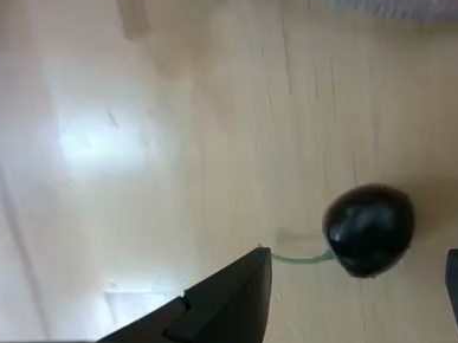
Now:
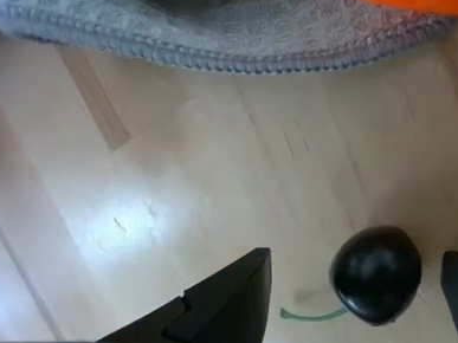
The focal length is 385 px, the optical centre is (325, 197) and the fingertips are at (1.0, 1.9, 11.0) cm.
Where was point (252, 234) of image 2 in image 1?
[250, 168]
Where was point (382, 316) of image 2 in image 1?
[367, 269]
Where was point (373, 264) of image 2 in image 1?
[369, 219]
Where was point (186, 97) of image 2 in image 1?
[224, 4]
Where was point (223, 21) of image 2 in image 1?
out of view
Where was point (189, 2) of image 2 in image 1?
out of view
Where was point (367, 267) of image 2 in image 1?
[362, 221]
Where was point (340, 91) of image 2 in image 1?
[386, 44]
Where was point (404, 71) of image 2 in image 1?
[456, 41]
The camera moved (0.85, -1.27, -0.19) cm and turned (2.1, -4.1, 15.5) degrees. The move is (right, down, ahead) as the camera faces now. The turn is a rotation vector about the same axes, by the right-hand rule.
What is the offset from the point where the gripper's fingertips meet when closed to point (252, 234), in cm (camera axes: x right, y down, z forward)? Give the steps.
Same point in image 1: (250, 168)
Lens distortion: small
Without the rotation = (250, 168) rotated by (-2.1, 4.1, -15.5) degrees = (275, 199)
Disparity in y = 199 − 234 = -35 px
Pixels from centre = 199 − 197 = 2 px
Depth = (focal length × move down − pixels from centre × move ahead) ÷ disparity = (385 × (-1.27) − 2 × (-0.19)) ÷ (-35) = (-488.95 − (-0.38)) ÷ (-35) = -488.57 ÷ (-35) = 14.0 cm
Right of the camera = (x − centre x) × depth ÷ focal length = (252 − 325) × 14.0 ÷ 385 = -2.7 cm
Down from the camera = (y − centre y) × depth ÷ focal length = (234 − 197) × 14.0 ÷ 385 = 1.3 cm
From the fingertips = (right, down, depth) − fingertips = (-2.7, 1.3, 14.0) − (1.0, 1.9, 11.0) = (-3.7, -0.6, 3.0) cm
Would closing now pinch that exact spot? no
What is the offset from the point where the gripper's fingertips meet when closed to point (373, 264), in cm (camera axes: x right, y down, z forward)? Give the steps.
Same point in image 1: (369, 219)
Lens distortion: small
Without the rotation = (369, 219) rotated by (-2.1, 4.1, -15.5) degrees = (403, 217)
Disparity in y = 217 − 264 = -47 px
Pixels from centre = 217 − 197 = 20 px
Depth = (focal length × move down − pixels from centre × move ahead) ÷ disparity = (385 × (-1.27) − 20 × (-0.19)) ÷ (-47) = (-488.95 − (-3.8)) ÷ (-47) = -485.15 ÷ (-47) = 10.3 cm
Right of the camera = (x − centre x) × depth ÷ focal length = (373 − 325) × 10.3 ÷ 385 = 1.3 cm
Down from the camera = (y − centre y) × depth ÷ focal length = (264 − 197) × 10.3 ÷ 385 = 1.8 cm
From the fingertips = (right, down, depth) − fingertips = (1.3, 1.8, 10.3) − (1.0, 1.9, 11.0) = (0.3, -0.1, -0.7) cm
Would closing now pinch that exact spot? yes
